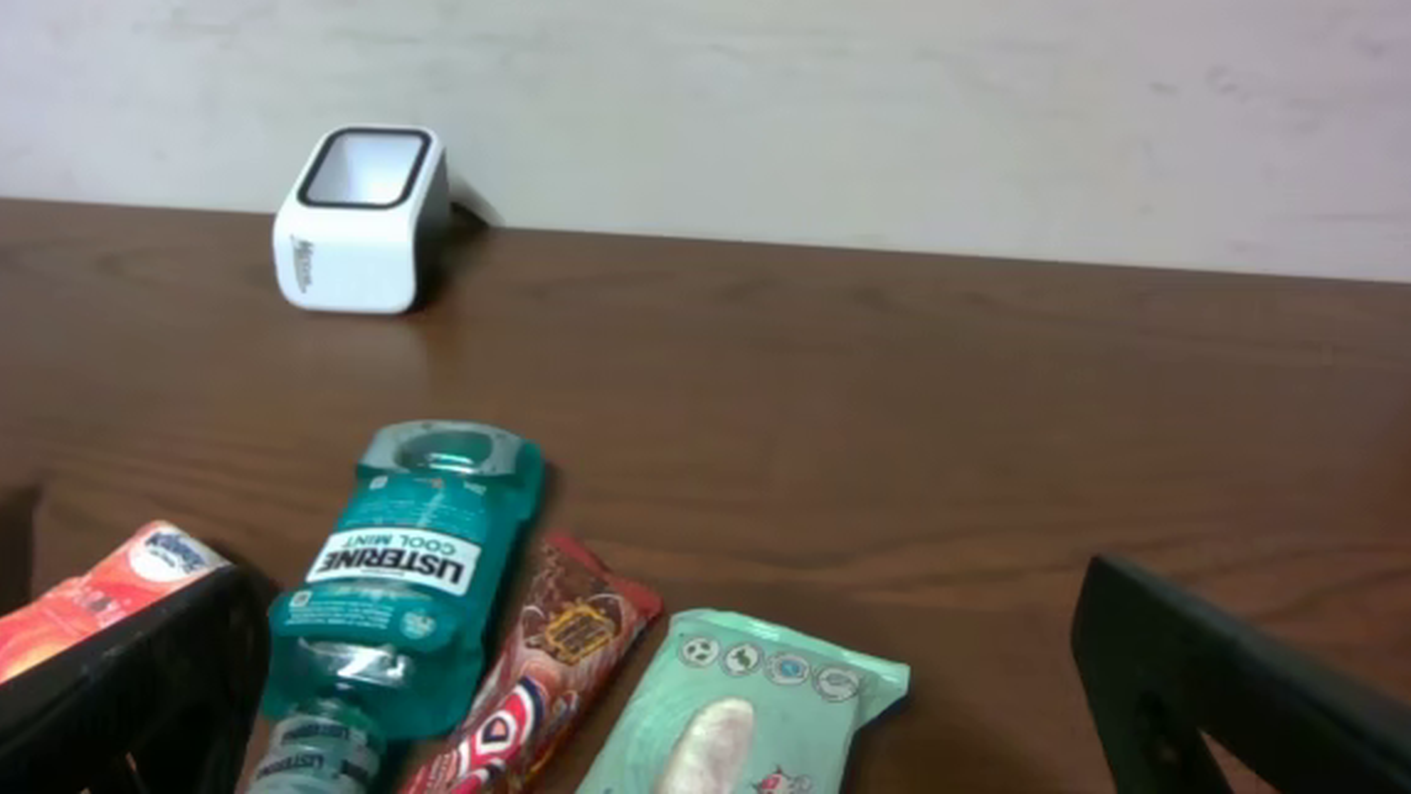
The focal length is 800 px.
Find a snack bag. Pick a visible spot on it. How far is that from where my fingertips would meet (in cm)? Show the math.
Where the fingertips would meet: pixel (654, 640), depth ≈ 9.5 cm
Snack bag: pixel (753, 699), depth ≈ 23.2 cm
Forward = object depth − fingertip depth = 23.2 − 9.5 = 13.7 cm
Right of the fingertips ≈ 2.9 cm
Down from the fingertips ≈ 6.8 cm
Straight-line distance = √(forward² + right² + down²) = √(13.7² + 2.9² + 6.8²) = 15.6 cm
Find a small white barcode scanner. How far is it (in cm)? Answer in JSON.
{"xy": [363, 213], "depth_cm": 47.7}
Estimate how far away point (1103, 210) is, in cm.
57.0
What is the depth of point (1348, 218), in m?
0.555
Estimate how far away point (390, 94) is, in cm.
58.1
